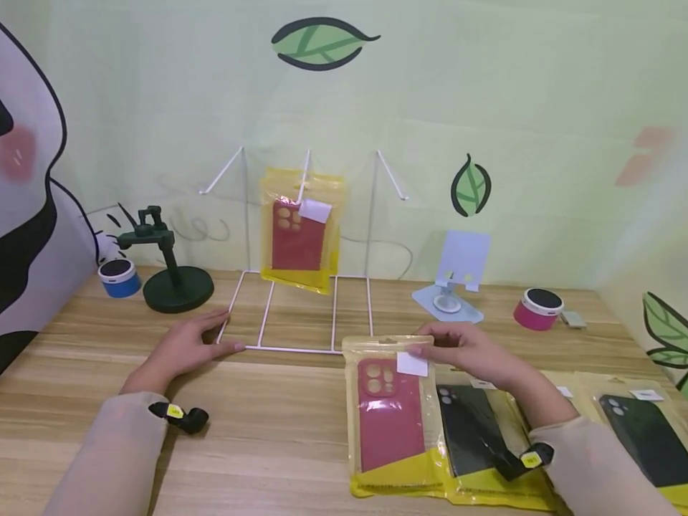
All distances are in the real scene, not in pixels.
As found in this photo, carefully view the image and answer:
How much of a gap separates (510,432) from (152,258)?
0.707m

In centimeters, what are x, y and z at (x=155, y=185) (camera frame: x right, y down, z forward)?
(-33.2, -14.2, 62.6)

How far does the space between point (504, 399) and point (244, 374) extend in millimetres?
372

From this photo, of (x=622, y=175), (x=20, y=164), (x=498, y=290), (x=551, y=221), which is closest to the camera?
(x=20, y=164)

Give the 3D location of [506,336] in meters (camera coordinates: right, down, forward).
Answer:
(0.272, 0.147, 0.653)

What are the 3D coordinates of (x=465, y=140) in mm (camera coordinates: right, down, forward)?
(184, -200, 586)

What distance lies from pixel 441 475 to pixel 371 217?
442 millimetres

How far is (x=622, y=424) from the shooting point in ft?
1.753

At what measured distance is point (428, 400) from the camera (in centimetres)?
48.0

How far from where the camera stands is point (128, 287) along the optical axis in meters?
0.657

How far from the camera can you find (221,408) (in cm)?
49.1

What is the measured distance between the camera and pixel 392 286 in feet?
2.476

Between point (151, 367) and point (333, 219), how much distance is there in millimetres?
335

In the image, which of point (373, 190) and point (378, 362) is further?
point (373, 190)

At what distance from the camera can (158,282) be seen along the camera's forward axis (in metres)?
0.664

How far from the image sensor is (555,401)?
1.389 feet

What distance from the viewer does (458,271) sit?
26.00 inches

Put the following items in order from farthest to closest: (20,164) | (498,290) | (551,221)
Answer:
(498,290) > (551,221) > (20,164)

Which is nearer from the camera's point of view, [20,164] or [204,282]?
[20,164]

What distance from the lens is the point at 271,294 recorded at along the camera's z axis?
704mm

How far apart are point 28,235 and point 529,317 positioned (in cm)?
83.4

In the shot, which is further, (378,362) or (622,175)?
(622,175)

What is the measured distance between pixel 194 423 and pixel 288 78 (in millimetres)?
532
